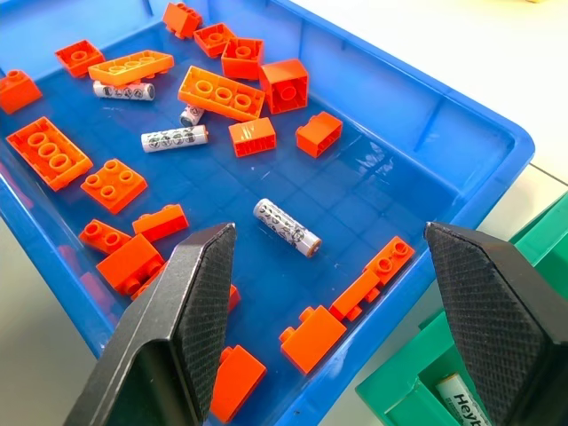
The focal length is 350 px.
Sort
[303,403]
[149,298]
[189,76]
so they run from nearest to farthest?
1. [149,298]
2. [303,403]
3. [189,76]

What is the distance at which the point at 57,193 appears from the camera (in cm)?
23.0

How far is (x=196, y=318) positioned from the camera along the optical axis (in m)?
0.067

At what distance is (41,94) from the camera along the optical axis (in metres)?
0.282

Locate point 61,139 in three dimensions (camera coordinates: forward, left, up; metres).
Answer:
(0.244, 0.154, 0.052)

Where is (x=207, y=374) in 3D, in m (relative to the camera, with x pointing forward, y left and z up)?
(0.071, 0.015, -0.033)

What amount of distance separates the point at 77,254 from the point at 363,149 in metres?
0.201

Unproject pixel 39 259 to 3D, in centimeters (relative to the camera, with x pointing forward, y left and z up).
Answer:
(15.1, 10.5, -2.0)

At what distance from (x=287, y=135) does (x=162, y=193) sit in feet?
0.330

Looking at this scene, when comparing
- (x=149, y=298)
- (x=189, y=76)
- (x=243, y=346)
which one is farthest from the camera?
(x=189, y=76)

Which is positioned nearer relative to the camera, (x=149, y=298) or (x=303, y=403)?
(x=149, y=298)

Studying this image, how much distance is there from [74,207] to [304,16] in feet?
0.681

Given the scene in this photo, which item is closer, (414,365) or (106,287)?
(414,365)

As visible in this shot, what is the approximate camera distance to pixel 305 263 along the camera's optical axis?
0.698 feet

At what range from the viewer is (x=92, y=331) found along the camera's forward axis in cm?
13.3

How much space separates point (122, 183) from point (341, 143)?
15.6 centimetres

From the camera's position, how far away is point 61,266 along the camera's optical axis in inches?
5.89

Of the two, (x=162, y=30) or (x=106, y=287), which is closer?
(x=106, y=287)

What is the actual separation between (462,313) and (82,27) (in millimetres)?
370

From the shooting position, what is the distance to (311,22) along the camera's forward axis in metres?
0.250

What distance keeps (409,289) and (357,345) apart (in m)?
0.034

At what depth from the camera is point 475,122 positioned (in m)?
0.206

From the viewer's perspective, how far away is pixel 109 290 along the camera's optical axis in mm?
187
